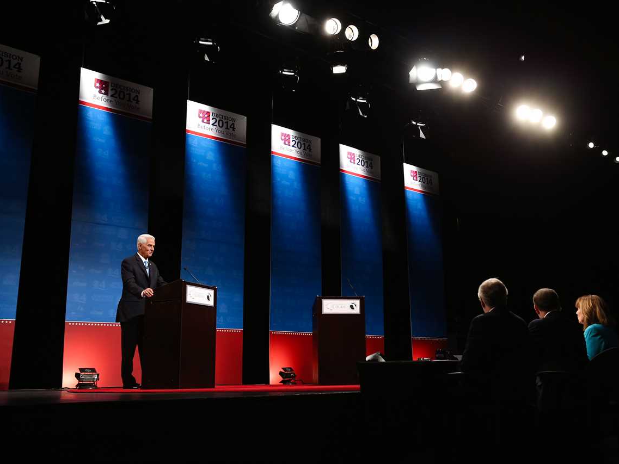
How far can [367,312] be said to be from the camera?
24.4 feet

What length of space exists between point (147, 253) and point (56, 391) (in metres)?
1.27

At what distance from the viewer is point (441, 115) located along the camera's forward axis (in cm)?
760

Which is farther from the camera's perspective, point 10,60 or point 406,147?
point 406,147

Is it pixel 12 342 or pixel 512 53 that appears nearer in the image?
pixel 12 342

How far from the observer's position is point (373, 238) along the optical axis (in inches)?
307

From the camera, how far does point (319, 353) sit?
5109 mm

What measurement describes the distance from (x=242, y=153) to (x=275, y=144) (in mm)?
511

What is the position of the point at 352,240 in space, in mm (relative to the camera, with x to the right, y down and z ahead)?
(591, 120, 7563)

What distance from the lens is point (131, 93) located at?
5960 millimetres

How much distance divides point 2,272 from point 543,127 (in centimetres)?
659

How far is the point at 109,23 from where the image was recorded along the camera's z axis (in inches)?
204

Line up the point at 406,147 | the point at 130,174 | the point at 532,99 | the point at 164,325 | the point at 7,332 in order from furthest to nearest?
the point at 406,147, the point at 532,99, the point at 130,174, the point at 7,332, the point at 164,325

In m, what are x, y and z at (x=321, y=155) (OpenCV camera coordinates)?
(0.17, -1.08, 7.83)

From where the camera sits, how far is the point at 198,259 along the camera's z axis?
6.18 meters

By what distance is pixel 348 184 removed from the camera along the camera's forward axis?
775 centimetres

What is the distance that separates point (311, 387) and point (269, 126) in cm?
367

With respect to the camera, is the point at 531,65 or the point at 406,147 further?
the point at 406,147

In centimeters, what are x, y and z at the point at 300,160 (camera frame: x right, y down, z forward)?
(-12, -95, 726)

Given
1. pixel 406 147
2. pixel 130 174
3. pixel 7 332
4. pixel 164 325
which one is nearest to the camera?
pixel 164 325

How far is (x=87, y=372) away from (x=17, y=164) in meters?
2.02

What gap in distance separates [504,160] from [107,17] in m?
6.06

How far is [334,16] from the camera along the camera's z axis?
5.54 meters
